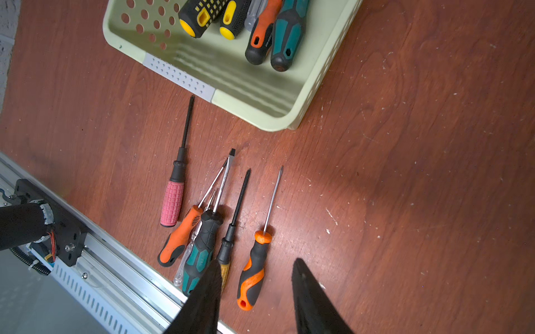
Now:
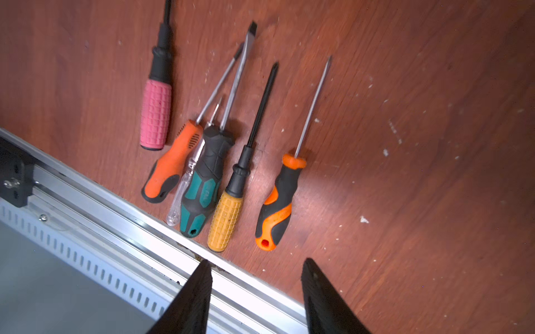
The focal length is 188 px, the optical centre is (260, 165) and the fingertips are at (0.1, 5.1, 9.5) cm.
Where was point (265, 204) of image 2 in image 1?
[243, 270]
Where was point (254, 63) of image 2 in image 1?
[236, 169]
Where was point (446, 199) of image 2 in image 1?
[379, 270]
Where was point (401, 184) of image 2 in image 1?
[343, 256]
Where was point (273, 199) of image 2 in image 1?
[248, 266]
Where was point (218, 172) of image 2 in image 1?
[210, 245]
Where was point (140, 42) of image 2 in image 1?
[167, 155]
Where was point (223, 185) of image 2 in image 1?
[215, 253]
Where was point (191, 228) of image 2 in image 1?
[190, 289]
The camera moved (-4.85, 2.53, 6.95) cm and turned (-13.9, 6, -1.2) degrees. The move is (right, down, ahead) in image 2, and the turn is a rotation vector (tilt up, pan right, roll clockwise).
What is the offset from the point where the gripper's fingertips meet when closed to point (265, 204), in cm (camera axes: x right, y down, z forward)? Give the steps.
Match in image 1: (243, 270)
Lens distortion: small
Corrected for the turn = (243, 270) rotated by (13.9, -6, 1.2) degrees = (224, 217)
Shift in x = 224 - 265 = -41 px
Pixels from centre = 224 - 260 = -36 px
Depth = (focal length * move right - pixels from centre * move ahead) / shift = (188 * (-4.85) - (-36) * 6.95) / (-41) = (-911.8 - (-250.2)) / (-41) = -661.6 / (-41) = 16.1 cm
Right of the camera = (x - centre x) * depth / focal length = (265 - 260) * 16.1 / 188 = 0.4 cm
Down from the camera = (y - centre y) * depth / focal length = (204 - 165) * 16.1 / 188 = 3.3 cm
From the fingertips = (right, down, depth) - fingertips = (0.4, 3.3, 16.1) - (0.1, 5.1, 9.5) = (0.3, -1.8, 6.6) cm
If I closed now, would that point be between the fingertips? no
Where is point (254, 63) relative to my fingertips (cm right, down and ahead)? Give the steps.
Match in image 1: (236, 169)
Lens distortion: small, but non-square pixels can throw off triangulation
Depth by eye: about 15.0 cm
Right of the camera: about -0.4 cm
Down from the camera: about -7.6 cm
From the fingertips = (right, down, depth) - fingertips = (-0.4, -7.6, 15.0) - (0.1, 5.1, 9.5) = (-0.5, -12.7, 5.5) cm
If I closed now, would that point be between the fingertips? no
